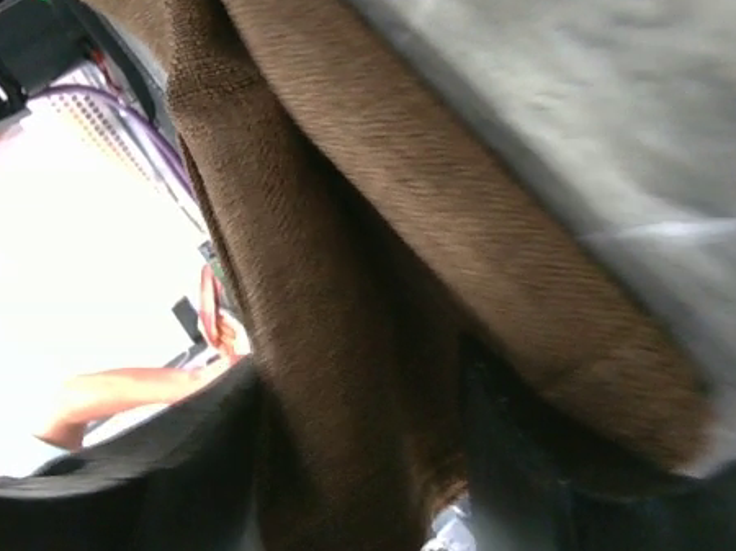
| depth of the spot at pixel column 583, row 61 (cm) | 7 |
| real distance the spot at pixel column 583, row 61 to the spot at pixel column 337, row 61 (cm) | 4 |
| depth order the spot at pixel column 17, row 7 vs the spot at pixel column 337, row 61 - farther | spot at pixel column 17, row 7 |
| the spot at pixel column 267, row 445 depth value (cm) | 12 |
